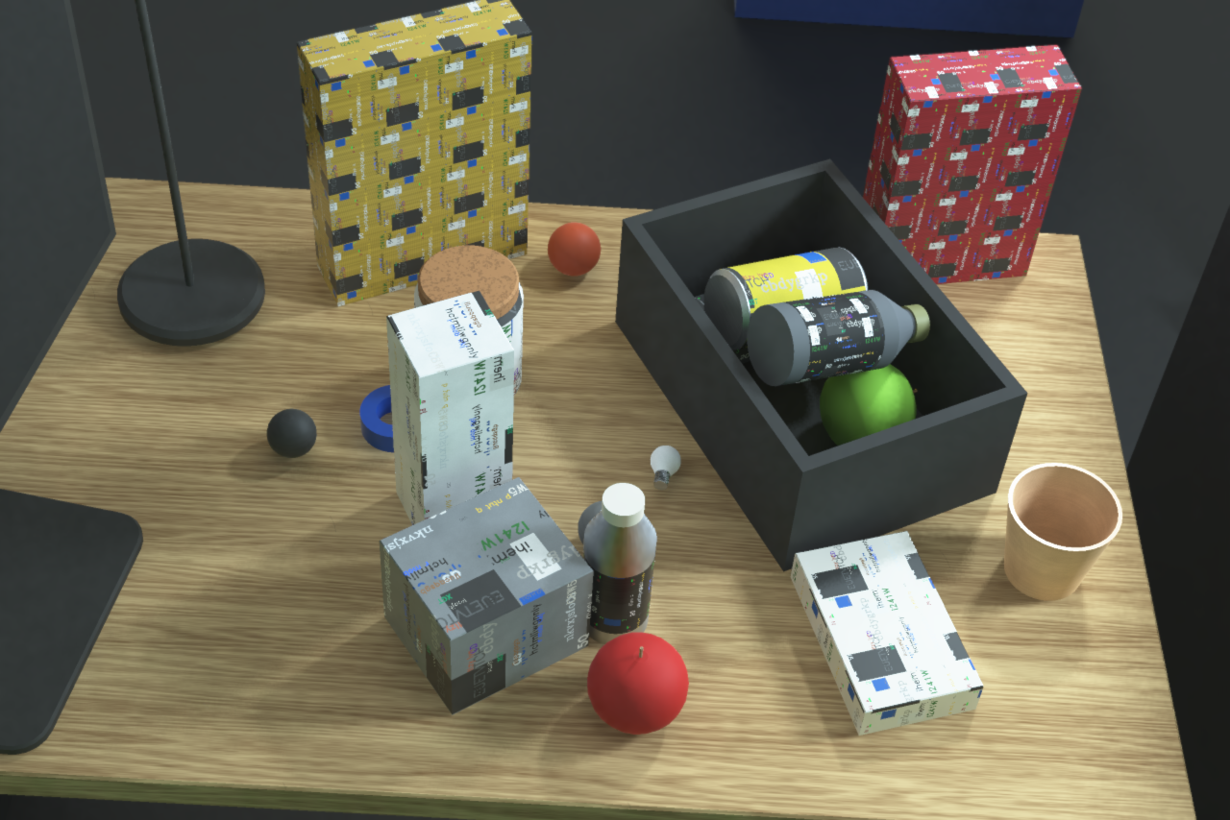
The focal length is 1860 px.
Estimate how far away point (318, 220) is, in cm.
159.4
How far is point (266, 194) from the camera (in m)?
1.717
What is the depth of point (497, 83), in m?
1.521
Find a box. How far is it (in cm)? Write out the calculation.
Location: (971, 156)
Edge pixels: (873, 140), (1055, 176)
Apparent size = sqrt((1055 - 873)^2 + (176 - 140)^2) = 186 px
Physical size: about 16.1 cm
Distance from the camera = focal length * physical size / apparent size = 1860 * 16.1 / 186 = 161.0 cm
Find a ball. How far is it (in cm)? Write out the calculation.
Location: (291, 433)
Edge pixels: (274, 416), (309, 450)
Apparent size = sqrt((309 - 274)^2 + (450 - 416)^2) = 49 px
Physical size: about 3.9 cm
Distance from the camera = focal length * physical size / apparent size = 1860 * 3.9 / 49 = 148.0 cm
